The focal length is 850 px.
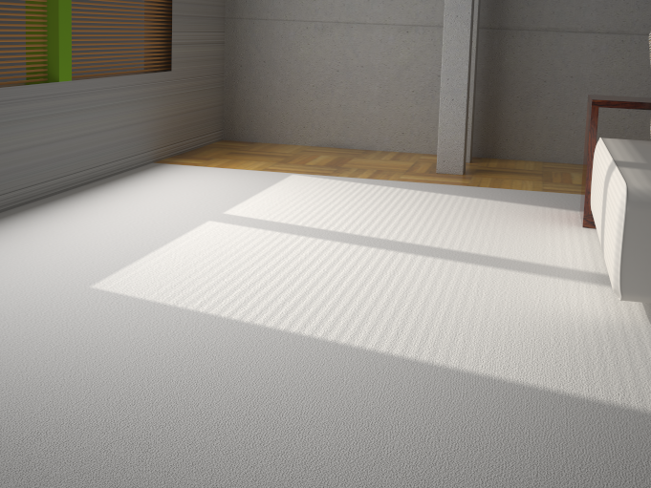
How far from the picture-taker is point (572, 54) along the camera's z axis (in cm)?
667

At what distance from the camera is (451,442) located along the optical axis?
2254mm

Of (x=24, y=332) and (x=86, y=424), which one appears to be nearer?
(x=86, y=424)

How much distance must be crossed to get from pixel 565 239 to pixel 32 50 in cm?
314

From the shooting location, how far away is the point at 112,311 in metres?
3.17

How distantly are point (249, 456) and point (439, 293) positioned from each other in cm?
146

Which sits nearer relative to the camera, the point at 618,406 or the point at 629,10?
the point at 618,406

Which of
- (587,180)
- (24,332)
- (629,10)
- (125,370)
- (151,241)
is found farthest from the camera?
(629,10)

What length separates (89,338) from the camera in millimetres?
2915

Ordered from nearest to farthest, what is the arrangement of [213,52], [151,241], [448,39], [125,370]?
[125,370] → [151,241] → [448,39] → [213,52]

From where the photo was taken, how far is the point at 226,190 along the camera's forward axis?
17.7ft

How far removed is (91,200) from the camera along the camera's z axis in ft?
16.4

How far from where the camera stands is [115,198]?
5072mm

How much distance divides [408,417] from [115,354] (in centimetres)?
98

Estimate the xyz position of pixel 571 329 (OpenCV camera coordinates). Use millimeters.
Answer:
(890, 311, 3072)

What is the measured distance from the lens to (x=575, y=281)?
12.0 ft

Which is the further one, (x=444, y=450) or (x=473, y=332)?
(x=473, y=332)

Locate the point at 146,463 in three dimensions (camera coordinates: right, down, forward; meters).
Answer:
(-0.42, 0.52, 2.14)

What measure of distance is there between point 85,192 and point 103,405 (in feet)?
9.81

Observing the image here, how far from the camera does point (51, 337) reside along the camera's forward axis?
292 centimetres

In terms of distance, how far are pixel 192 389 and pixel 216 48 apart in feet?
16.9

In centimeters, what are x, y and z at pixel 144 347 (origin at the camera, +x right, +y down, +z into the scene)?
(-58, 33, 285)

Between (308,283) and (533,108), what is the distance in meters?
3.97
